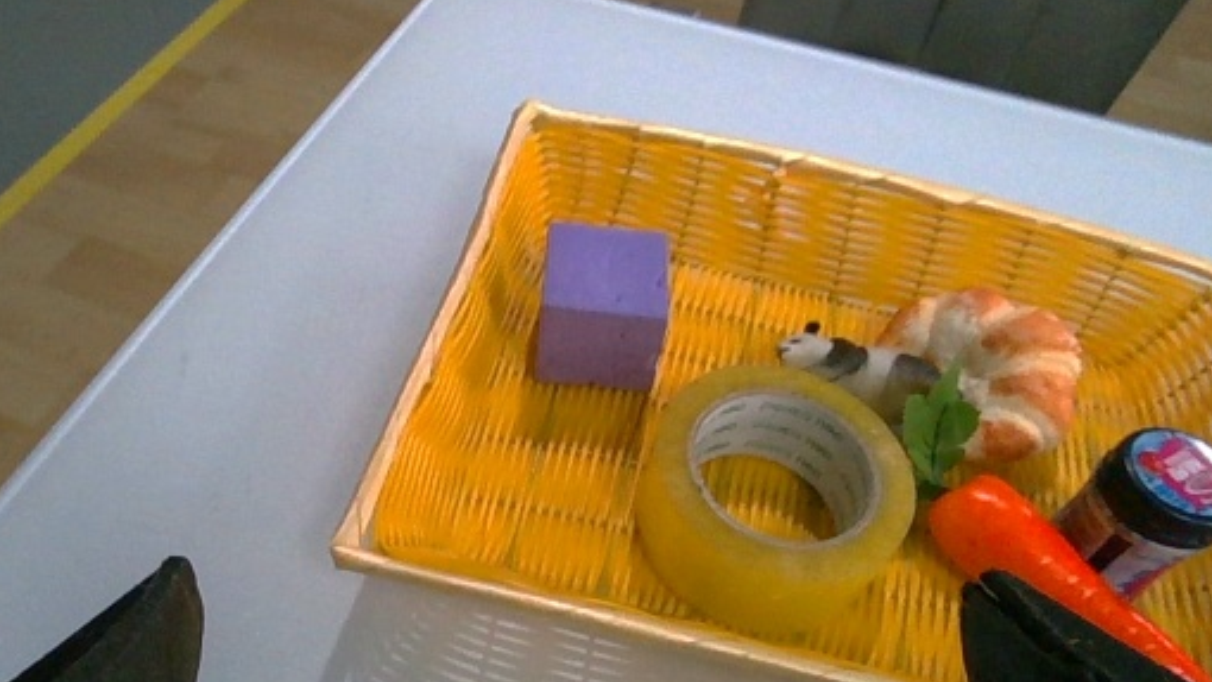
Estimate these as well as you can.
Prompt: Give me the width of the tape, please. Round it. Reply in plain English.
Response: I'd put it at 4 inches.

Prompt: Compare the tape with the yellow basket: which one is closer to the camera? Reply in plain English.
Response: Pretty sure it's the tape.

